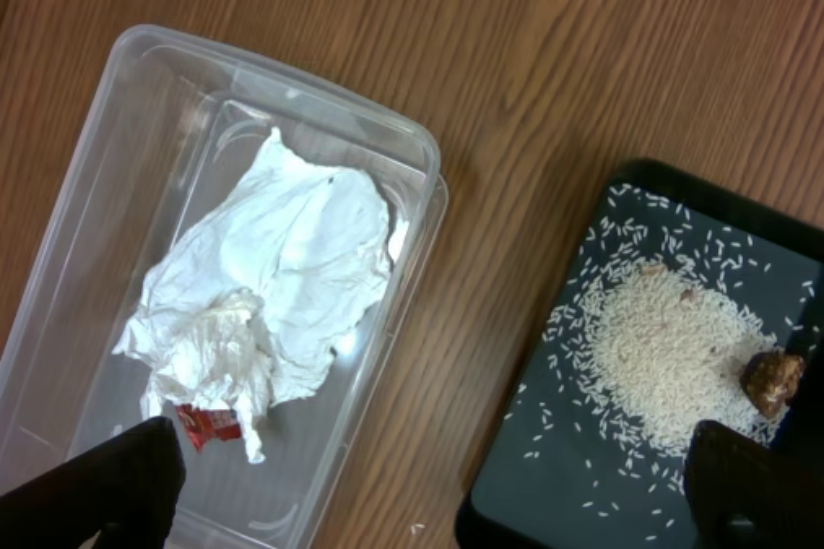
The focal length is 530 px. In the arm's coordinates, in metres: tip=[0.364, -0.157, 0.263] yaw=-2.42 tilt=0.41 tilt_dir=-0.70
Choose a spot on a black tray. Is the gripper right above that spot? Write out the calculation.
Black tray: pixel (524, 510)
Where the gripper would land: (459, 296)
Gap right in the image: about 0.046 m
Gap up in the image: about -0.148 m
Image right, in the arm's axes = (cos(yaw), sin(yaw)) = (cos(-2.42), sin(-2.42)) = (-0.751, -0.661)
Image up, in the arm's axes = (-sin(yaw), cos(yaw)) = (0.661, -0.751)
Move = gap right * image right + gap up * image up = 0.046 * (-0.751, -0.661) + (-0.148) * (0.661, -0.751) = (-0.132, 0.081) m
Target = tip + move = (0.364, -0.157) + (-0.132, 0.081) = (0.232, -0.076) m
Distance to move = sqrt((-0.132)^2 + 0.081^2) = 0.155 m
Lined up (within 0.02 m)? 0.155 >= 0.02, so no
